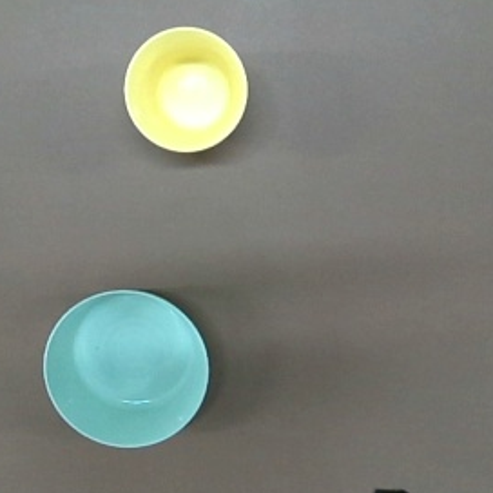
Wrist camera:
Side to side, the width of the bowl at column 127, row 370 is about 12.2 cm.
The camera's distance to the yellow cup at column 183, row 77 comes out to 49.4 cm.
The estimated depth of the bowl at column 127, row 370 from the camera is 55.1 cm.
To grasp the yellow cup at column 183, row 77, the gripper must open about 8.1 cm.
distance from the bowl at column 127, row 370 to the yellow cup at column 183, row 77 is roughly 22.9 cm
